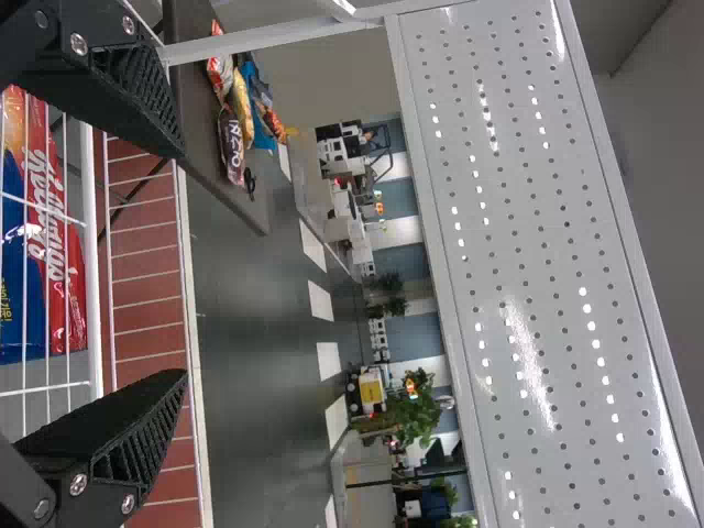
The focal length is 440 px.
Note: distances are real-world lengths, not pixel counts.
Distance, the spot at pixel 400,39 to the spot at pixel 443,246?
22.6 cm

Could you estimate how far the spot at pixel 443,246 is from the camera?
40.8 cm

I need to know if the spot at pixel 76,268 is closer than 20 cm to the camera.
no

